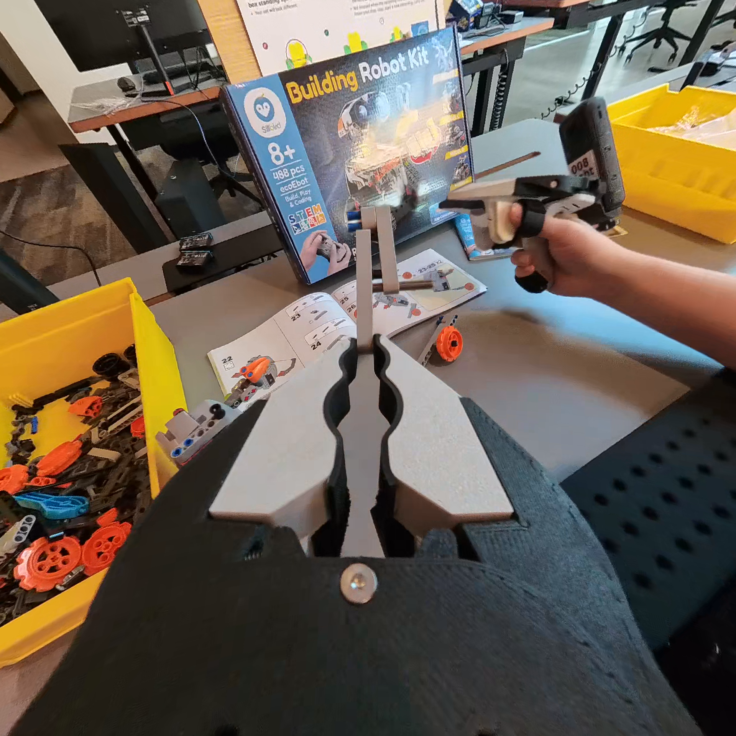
the spot at pixel (668, 155) observed depth - 43.1 centimetres.
the booklet at (318, 326) depth estimate - 39.1 centimetres.
distance from camera to the dark axle at (402, 285) - 16.4 centimetres.
the grey part-build at (199, 428) depth - 20.1 centimetres.
closer to camera (the grey beam assembly at (363, 278) vs the kit box at (358, 139)) - The grey beam assembly.
the spot at pixel (482, 166) compared to the spot at pixel (682, 726), nearer - The spot at pixel (682, 726).
the booklet at (318, 326) → the spot at pixel (315, 165) length - 20.2 centimetres.
the spot at pixel (84, 441) distance to camera - 32.3 centimetres.
